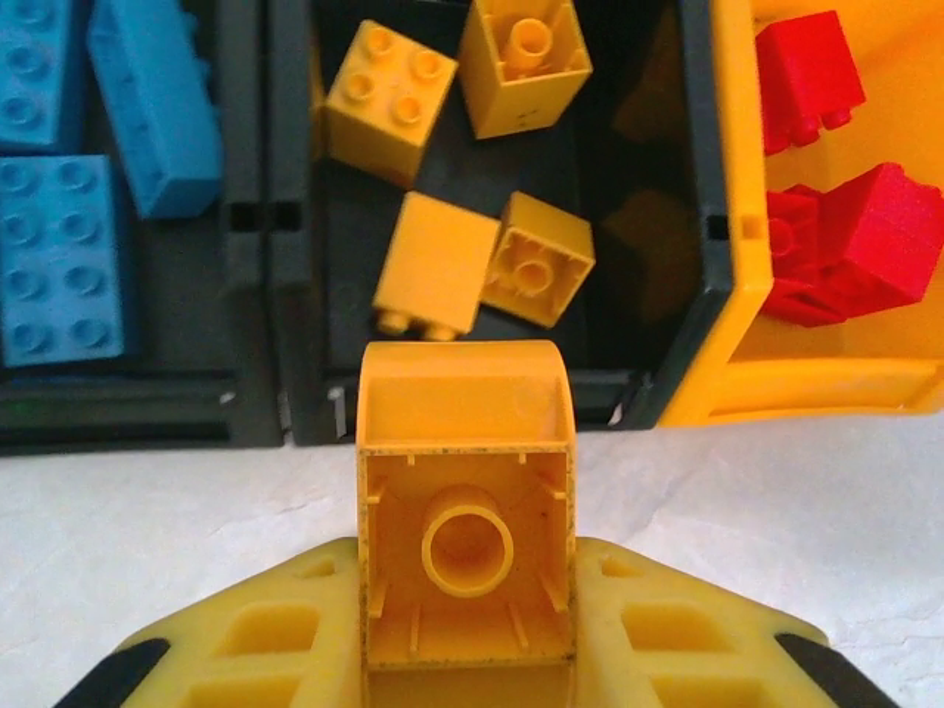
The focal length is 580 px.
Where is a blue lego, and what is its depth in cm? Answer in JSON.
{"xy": [149, 70], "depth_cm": 17.0}
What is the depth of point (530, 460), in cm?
8.0
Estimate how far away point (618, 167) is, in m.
0.197
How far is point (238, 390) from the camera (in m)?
0.154
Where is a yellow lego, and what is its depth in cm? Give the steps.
Pixel: (391, 84)
Edge pixels: (358, 167), (412, 42)
Span in pixels = √((412 − 358)² + (167 − 42)²) = 136 px
Physical span ≈ 4.5 cm
Depth = focal length × physical span ÷ span in pixels = 580 × 4.5 ÷ 136 = 19.2 cm
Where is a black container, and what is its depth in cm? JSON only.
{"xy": [198, 387], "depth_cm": 15.8}
